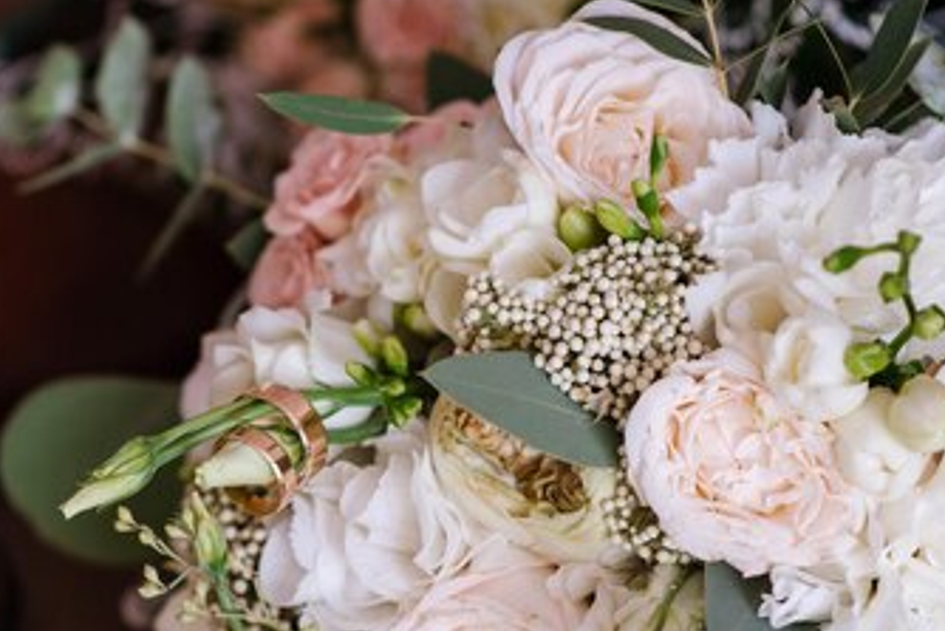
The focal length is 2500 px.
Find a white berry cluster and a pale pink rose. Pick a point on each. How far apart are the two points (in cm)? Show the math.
White berry cluster: pixel (598, 321), depth ≈ 47.4 cm
Pale pink rose: pixel (609, 106), depth ≈ 48.8 cm
Gap in the image plane ≈ 4.3 cm
Depth gap = 48.8 - 47.4 = 1.4 cm
Distance = sqrt(gap in the image plane^2 + depth gap^2) = sqrt(4.3^2 + 1.4^2) = 4.5 cm
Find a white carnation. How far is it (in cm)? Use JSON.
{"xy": [850, 207], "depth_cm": 46.0}
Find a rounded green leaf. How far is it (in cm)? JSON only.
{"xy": [72, 456], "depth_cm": 60.8}
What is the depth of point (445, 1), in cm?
70.7
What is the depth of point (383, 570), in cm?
48.9
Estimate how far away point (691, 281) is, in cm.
47.6
